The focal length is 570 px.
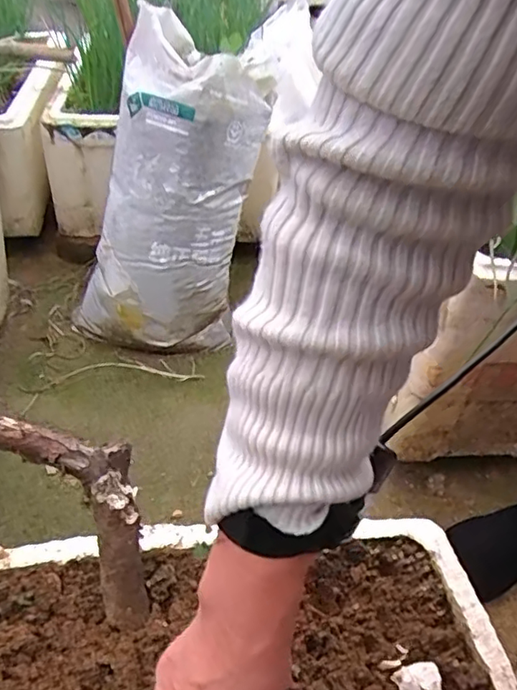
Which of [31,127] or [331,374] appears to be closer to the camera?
[331,374]

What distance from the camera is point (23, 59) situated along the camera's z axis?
0.958 metres

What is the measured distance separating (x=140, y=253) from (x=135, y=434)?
0.265 metres

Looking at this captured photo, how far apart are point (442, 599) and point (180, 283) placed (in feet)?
1.882

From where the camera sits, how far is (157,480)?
0.764m

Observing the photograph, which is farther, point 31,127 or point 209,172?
point 31,127

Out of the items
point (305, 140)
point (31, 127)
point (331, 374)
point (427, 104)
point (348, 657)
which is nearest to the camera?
point (427, 104)

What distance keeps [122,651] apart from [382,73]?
1.247ft

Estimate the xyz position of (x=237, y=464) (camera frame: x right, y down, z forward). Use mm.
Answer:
(-11, 59, 278)

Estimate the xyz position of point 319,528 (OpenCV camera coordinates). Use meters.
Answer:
(0.029, 0.089, 0.273)

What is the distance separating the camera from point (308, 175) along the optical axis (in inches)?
9.26

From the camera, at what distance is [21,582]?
415 mm

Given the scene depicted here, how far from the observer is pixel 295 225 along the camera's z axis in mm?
244

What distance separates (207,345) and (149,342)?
103 millimetres

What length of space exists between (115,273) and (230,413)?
636 millimetres

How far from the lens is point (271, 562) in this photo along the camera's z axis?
27.9 cm

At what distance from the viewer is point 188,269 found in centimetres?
85.8

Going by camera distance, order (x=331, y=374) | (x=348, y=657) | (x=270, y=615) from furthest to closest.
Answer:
(x=348, y=657) → (x=270, y=615) → (x=331, y=374)

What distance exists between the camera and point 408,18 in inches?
7.48

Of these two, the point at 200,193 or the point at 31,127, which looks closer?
the point at 200,193

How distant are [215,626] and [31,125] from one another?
0.999m

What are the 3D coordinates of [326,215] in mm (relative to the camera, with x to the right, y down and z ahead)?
(28, -53, 237)

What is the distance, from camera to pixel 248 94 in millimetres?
795
